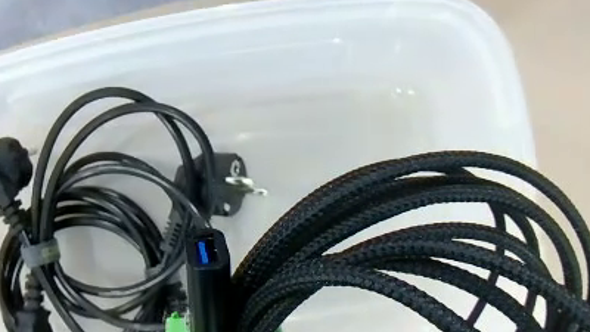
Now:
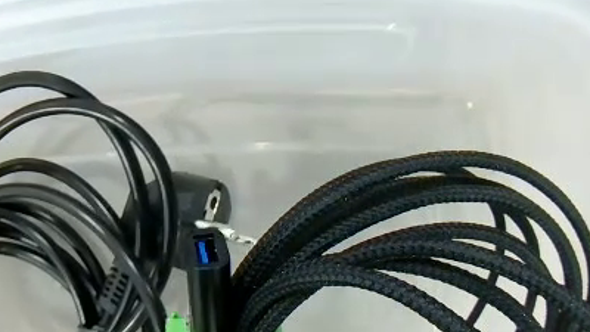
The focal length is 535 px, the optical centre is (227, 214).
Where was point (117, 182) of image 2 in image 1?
[163, 168]
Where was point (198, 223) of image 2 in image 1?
[227, 180]
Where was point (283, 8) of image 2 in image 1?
[273, 34]
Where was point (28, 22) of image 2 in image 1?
[122, 50]
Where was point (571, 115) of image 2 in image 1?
[457, 80]
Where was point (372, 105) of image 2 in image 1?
[335, 100]
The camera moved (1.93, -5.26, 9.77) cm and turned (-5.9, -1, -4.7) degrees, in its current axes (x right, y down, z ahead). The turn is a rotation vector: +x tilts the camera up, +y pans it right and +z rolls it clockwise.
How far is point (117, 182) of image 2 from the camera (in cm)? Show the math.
Same point in image 1: (163, 168)
Lens distortion: small
Corrected for the turn = (163, 168) rotated by (5.9, 1, 4.7) degrees = (178, 107)
Shift in y = 107 - 182 = -75 px
Pixels from centre = 107 - 214 = -107 px
Depth = (focal length × move down - pixels from centre × move ahead) / shift = (535 × (-5.26) - (-107) × 9.77) / (-75) = (-2814.1 - (-1045.39)) / (-75) = -1768.71 / (-75) = 23.6 cm
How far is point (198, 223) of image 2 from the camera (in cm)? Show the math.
Same point in image 1: (227, 180)
Lens distortion: small
Corrected for the turn = (227, 180) rotated by (5.9, 1, 4.7) degrees = (241, 125)
Shift in y = 125 - 223 = -98 px
Pixels from centre = 125 - 214 = -89 px
Depth = (focal length × move down - pixels from centre × move ahead) / shift = (535 × (-5.26) - (-89) × 9.77) / (-98) = (-2814.1 - (-869.53)) / (-98) = -1944.57 / (-98) = 19.8 cm
